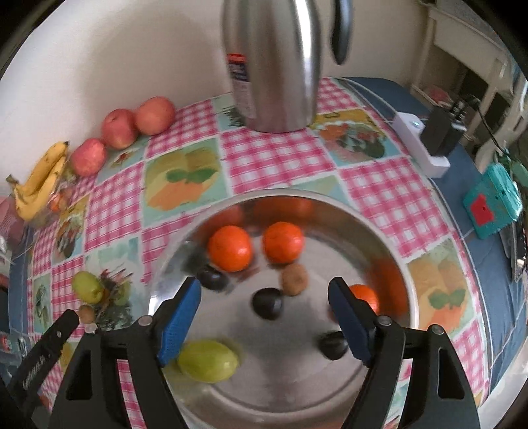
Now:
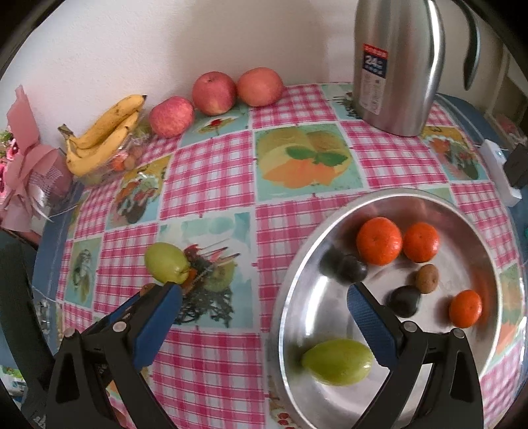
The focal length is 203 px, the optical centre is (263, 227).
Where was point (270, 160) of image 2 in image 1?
[153, 188]
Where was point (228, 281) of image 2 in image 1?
[127, 296]
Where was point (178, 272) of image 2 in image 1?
[93, 294]
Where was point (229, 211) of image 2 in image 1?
[125, 238]
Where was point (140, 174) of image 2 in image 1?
[71, 213]
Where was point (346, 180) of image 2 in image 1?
[212, 193]
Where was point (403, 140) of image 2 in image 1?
[284, 137]
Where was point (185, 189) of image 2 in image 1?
[98, 223]
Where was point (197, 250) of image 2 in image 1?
[107, 273]
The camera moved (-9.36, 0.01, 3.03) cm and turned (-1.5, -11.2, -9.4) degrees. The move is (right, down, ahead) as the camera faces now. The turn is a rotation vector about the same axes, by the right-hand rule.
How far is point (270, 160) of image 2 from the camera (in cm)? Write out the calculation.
Same point in image 1: (153, 188)
Lens distortion: too large to triangulate
Depth by eye ~ 22.7 cm
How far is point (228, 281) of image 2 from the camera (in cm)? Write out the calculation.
Same point in image 1: (127, 296)
Lens distortion: too large to triangulate
Depth by eye ~ 18.2 cm
